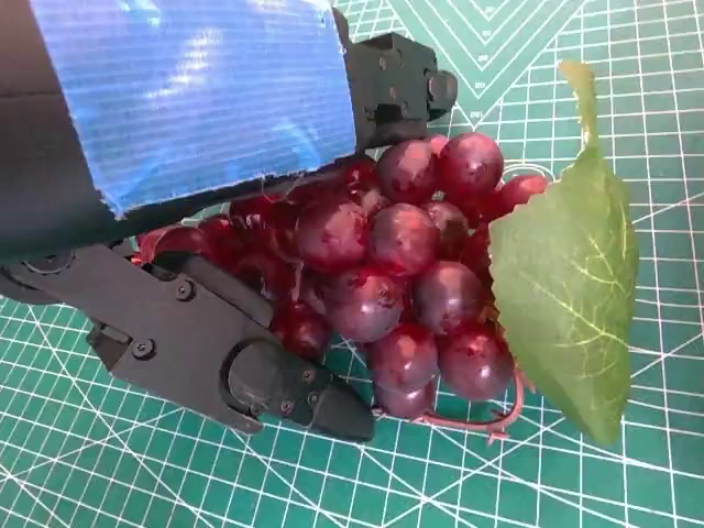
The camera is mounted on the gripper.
Q1. What's the range from the camera to point (338, 345)? Answer in mm. Roughly is fine. Format: JSON
A1. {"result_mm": 150}

Q2. How much distance lies between point (657, 276) and point (560, 48), point to point? Answer in mm. Roughly is fine. Format: JSON
A2. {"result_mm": 111}

Q3. Which has the lower depth value, point (657, 276) or point (476, 55)? Format: JSON
A3. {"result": "point (657, 276)"}

Q4. What's the range from the camera to point (506, 141)? Answer in mm. Roughly is fine. Format: JSON
A4. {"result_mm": 168}

Q5. distance from camera to point (198, 421)? Answer in mm. Roughly is fine. Format: JSON
A5. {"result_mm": 150}

Q6. Check whether the distance from the camera to point (222, 433) is below 80 millimeters. Format: JSON
A6. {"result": false}

